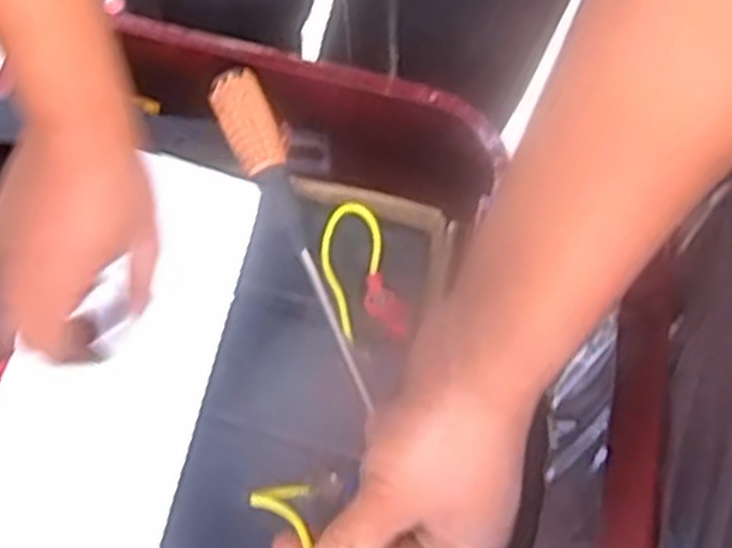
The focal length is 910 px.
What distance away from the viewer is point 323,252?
1.870 feet

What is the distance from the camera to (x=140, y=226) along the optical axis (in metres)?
0.418

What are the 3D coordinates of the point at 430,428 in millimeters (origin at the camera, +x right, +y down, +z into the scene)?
(23, 60, 370)

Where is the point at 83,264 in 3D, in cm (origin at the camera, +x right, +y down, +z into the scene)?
(-12.9, -0.4, 40.4)

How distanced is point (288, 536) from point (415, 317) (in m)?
0.204

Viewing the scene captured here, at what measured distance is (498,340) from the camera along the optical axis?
1.188 ft

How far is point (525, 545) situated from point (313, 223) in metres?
0.273

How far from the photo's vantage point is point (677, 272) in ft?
1.223

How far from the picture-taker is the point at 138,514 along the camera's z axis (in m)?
0.474

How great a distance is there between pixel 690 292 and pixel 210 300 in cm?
26.5

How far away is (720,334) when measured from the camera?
0.330 meters

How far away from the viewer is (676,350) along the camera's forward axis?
351 millimetres

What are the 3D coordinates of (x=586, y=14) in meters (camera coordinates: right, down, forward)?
(0.080, -0.096, 0.349)

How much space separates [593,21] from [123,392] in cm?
30.6

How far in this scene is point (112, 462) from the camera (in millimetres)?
481

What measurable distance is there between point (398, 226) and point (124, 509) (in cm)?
24.8

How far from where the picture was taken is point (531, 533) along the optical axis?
1.251ft

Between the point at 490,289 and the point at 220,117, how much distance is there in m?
0.265
